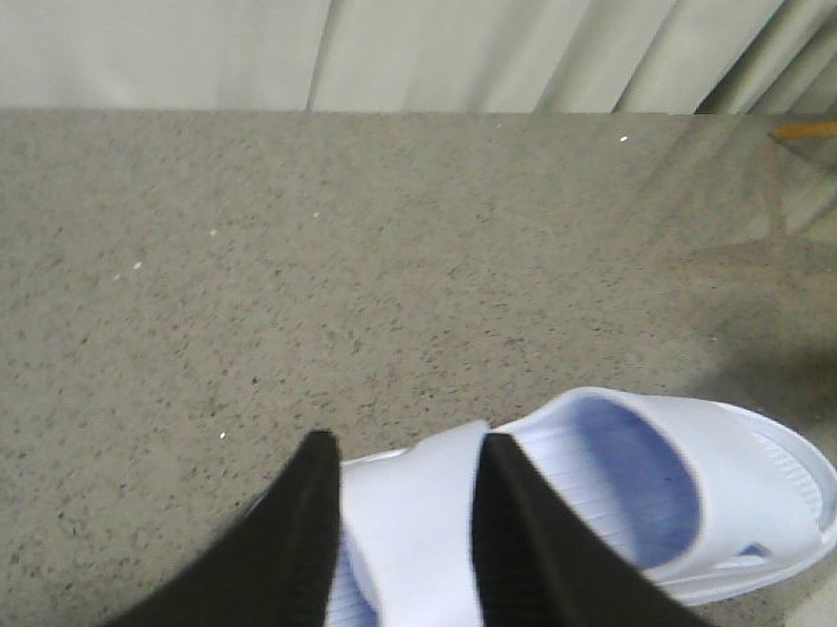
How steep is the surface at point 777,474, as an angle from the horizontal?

approximately 15°

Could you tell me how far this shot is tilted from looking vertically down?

approximately 47°

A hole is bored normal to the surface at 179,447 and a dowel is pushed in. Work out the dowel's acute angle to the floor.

approximately 90°

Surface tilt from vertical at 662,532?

approximately 6°

